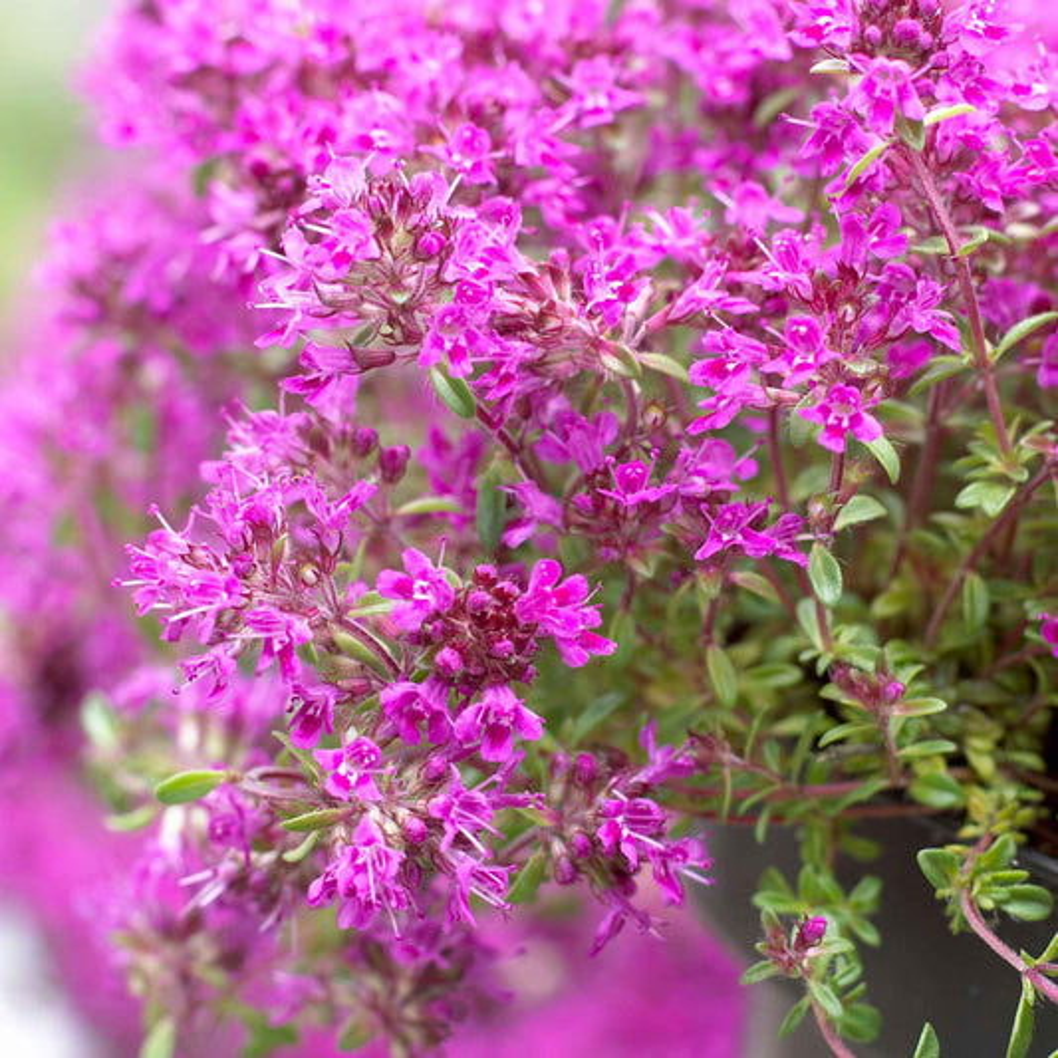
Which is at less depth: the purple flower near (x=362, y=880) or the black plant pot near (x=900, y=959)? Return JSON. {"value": "purple flower"}
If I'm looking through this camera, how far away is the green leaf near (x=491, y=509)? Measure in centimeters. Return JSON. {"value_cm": 21.1}
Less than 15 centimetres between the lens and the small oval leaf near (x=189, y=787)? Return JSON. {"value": false}
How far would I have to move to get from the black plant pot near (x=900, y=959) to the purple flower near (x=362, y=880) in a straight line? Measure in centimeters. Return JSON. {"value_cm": 7.5}
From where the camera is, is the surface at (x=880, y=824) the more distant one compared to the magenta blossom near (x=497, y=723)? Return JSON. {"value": true}
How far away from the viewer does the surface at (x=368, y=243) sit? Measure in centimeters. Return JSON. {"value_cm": 19.0}
